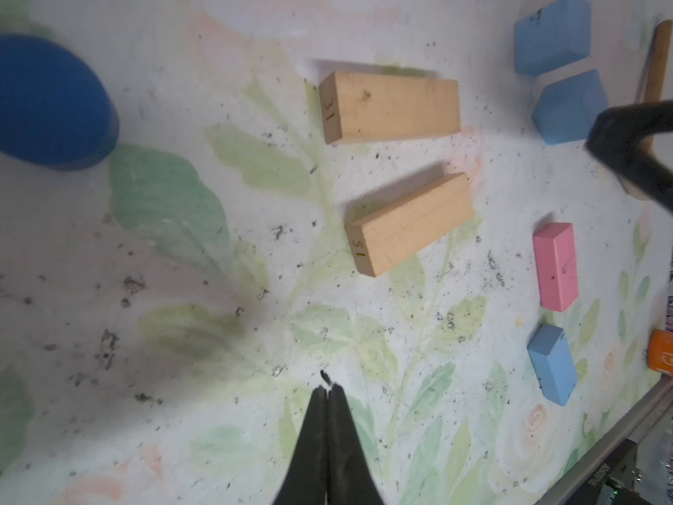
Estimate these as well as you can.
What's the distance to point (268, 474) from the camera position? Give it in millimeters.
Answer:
approx. 131 mm
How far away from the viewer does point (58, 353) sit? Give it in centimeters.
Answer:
approx. 8.9 cm
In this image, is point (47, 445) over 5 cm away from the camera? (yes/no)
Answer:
yes
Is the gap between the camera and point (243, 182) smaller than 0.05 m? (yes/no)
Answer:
no
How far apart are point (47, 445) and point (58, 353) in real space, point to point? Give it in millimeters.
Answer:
approx. 28 mm
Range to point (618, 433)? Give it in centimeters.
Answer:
approx. 35.8 cm
